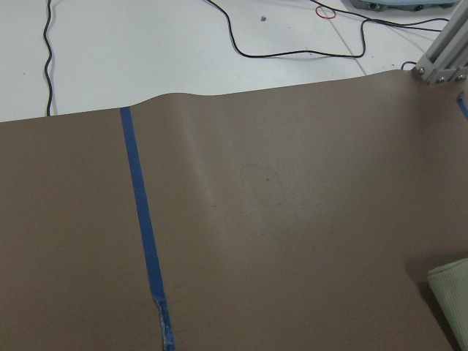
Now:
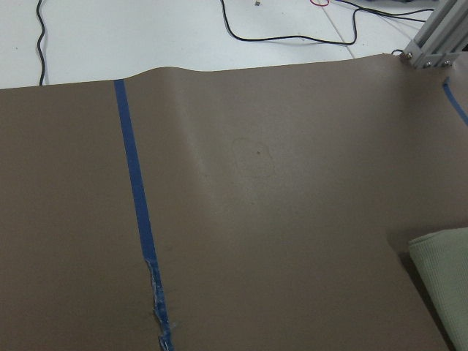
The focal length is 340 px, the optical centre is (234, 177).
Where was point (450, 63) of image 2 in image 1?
[464, 77]
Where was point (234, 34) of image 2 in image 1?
[240, 50]
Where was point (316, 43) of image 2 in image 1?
[324, 57]
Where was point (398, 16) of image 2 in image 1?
[407, 26]
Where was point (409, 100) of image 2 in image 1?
[422, 118]
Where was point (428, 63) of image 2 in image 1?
[441, 79]
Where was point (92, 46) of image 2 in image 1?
[99, 69]
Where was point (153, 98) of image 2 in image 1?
[160, 125]
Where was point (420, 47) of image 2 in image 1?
[432, 62]
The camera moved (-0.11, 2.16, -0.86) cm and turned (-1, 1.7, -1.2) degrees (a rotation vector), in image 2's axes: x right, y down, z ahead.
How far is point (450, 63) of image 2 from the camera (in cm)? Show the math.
Match in image 1: (464, 77)
Lens distortion: small
Corrected for the turn = (464, 77) rotated by (1, -1.7, 1.2) degrees = (453, 77)
Disparity in y = 77 - 63 = 14 px
Pixels from centre = 77 - 177 = -100 px
Depth = (focal length × move down - pixels from centre × move ahead) / disparity = (340 × 2.16 - (-100) × (-0.86)) / 14 = (734.4 - 86) / 14 = 648.4 / 14 = 46.3 cm
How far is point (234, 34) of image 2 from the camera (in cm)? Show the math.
Match in image 1: (240, 50)
Lens distortion: small
Corrected for the turn = (240, 50) rotated by (1, -1.7, 1.2) degrees = (233, 43)
Disparity in y = 43 - 34 = 9 px, too small to triangulate
Depth ≈ 59.1 cm
